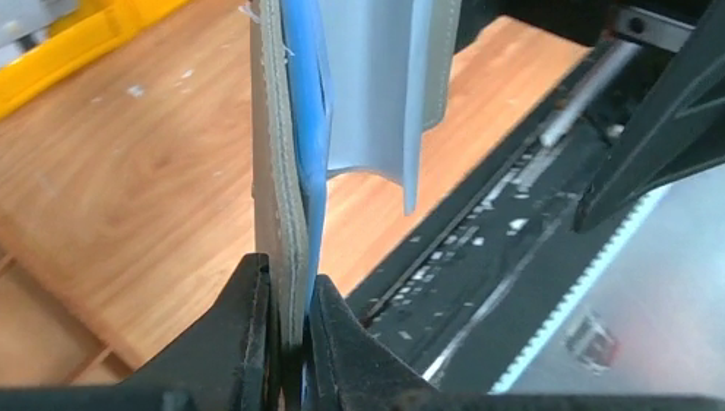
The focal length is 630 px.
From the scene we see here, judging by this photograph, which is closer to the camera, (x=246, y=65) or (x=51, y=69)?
(x=51, y=69)

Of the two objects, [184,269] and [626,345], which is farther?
[626,345]

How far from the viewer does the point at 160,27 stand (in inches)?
18.14

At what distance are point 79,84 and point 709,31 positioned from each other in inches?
15.68

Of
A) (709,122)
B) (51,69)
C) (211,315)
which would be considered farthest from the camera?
(51,69)

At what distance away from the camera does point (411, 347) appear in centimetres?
52.2

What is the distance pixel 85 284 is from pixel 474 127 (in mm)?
346

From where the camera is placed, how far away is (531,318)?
568 millimetres

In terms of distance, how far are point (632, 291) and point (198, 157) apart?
0.421 meters

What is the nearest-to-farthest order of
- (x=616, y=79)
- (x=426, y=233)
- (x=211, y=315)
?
(x=211, y=315) < (x=426, y=233) < (x=616, y=79)

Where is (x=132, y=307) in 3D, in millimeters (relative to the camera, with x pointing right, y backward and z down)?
(-164, -436, 73)

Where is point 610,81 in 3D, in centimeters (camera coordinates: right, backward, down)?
(23.7, -63.3, -12.0)

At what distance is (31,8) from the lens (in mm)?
404

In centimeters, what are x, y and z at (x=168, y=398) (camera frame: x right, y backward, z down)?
(-1.1, -3.5, 1.1)

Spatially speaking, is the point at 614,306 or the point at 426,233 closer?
the point at 426,233

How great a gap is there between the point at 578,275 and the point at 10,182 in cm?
47.8

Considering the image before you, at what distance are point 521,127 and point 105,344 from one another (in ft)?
1.302

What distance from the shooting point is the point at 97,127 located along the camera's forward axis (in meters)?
0.436

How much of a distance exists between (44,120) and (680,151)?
0.396m

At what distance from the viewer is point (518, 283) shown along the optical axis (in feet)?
1.858

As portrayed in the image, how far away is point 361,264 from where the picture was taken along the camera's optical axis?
1.675 feet

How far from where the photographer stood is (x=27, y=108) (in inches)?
16.44

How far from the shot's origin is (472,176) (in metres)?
0.563
